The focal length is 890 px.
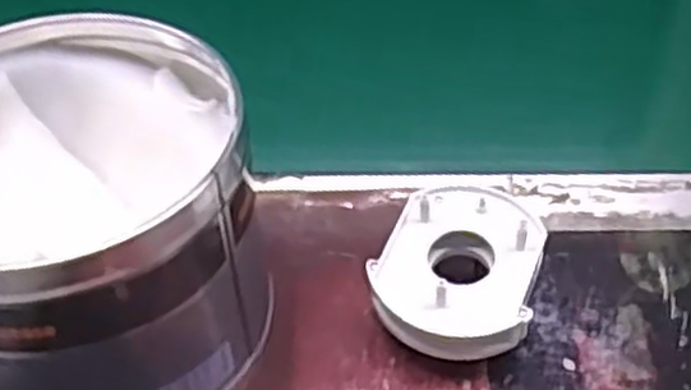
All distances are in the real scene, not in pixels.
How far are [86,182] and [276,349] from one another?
100mm

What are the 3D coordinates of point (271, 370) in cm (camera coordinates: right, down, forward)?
(-2.8, 6.8, 34.9)

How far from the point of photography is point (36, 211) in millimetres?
346

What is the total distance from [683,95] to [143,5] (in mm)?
574

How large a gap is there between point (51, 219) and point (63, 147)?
30 mm

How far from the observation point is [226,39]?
2.723 feet

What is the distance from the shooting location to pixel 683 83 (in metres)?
0.952

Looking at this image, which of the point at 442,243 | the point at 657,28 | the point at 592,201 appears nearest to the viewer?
the point at 442,243

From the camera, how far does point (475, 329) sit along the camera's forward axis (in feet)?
1.069

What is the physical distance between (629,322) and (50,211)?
23.3 cm

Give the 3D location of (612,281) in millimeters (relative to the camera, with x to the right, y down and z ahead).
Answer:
(114, 37, 375)

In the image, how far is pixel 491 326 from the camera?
0.326 metres

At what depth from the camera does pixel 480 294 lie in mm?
333

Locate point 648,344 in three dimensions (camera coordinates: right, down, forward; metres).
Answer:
(0.121, 0.060, 0.350)

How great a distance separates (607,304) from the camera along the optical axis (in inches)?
14.40

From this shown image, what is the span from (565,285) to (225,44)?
53.2cm

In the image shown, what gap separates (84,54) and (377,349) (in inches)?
6.37

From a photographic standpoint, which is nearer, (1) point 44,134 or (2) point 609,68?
(1) point 44,134

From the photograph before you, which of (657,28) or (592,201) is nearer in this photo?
(592,201)

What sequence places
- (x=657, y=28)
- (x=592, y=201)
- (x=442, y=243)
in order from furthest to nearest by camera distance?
(x=657, y=28) → (x=592, y=201) → (x=442, y=243)

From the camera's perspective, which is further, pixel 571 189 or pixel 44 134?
pixel 571 189

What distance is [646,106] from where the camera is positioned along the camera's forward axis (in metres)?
0.995

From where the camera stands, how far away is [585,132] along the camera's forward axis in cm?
100.8
